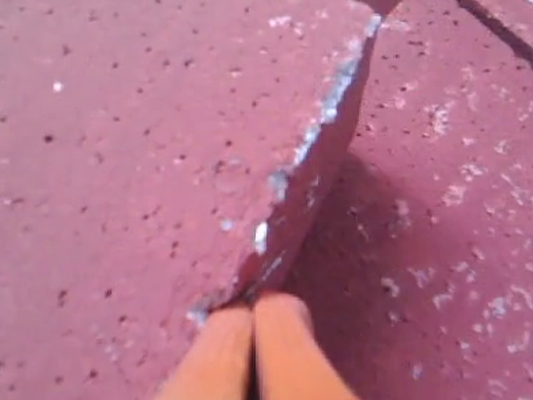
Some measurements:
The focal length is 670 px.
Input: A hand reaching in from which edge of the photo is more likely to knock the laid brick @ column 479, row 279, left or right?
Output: right
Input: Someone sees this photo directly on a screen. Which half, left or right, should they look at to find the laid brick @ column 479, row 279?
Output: right
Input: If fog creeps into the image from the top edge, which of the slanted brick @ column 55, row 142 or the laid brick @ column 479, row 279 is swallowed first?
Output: the slanted brick
